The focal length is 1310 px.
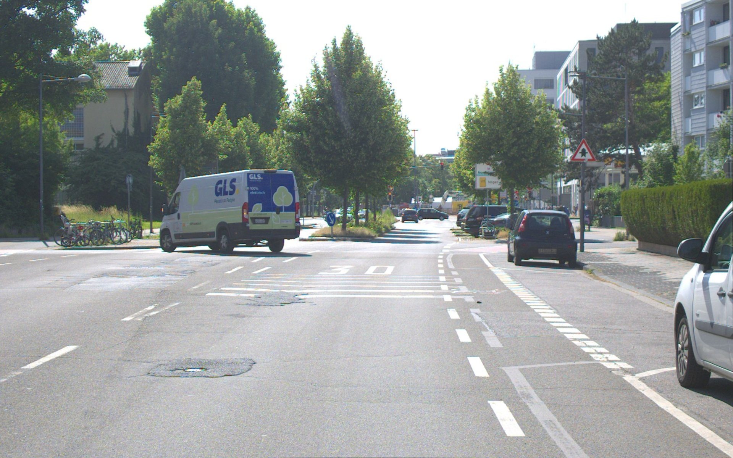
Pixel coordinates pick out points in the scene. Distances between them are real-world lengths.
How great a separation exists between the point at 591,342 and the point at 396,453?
23.3 feet

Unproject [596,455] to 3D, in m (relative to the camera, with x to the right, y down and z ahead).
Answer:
(1.43, 1.42, 8.07)

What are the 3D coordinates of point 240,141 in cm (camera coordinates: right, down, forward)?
(-592, -392, 6260)

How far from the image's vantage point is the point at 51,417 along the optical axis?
30.6 ft

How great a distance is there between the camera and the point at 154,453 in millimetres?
8080

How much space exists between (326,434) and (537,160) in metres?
52.7

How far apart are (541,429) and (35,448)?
337 centimetres

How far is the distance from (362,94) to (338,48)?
3010 mm

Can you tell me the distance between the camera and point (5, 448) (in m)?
8.12

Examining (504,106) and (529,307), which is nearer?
(529,307)

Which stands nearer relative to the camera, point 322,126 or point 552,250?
point 552,250

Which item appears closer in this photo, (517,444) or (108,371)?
(517,444)

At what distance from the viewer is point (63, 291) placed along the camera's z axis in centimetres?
2268

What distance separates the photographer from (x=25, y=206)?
203 ft

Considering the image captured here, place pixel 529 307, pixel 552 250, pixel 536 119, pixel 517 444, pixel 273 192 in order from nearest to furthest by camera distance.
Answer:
pixel 517 444 → pixel 529 307 → pixel 552 250 → pixel 273 192 → pixel 536 119

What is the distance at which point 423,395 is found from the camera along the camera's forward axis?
418 inches

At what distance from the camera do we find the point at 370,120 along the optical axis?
199 ft

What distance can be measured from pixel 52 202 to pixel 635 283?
146 ft

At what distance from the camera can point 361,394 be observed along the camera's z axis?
10.5 metres

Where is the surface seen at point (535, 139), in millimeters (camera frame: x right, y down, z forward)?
(7928, -3881, 60460)

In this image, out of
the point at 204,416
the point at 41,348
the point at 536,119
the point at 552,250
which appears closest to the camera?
the point at 204,416

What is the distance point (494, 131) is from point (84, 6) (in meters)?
26.5

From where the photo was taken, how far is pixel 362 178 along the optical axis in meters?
61.3
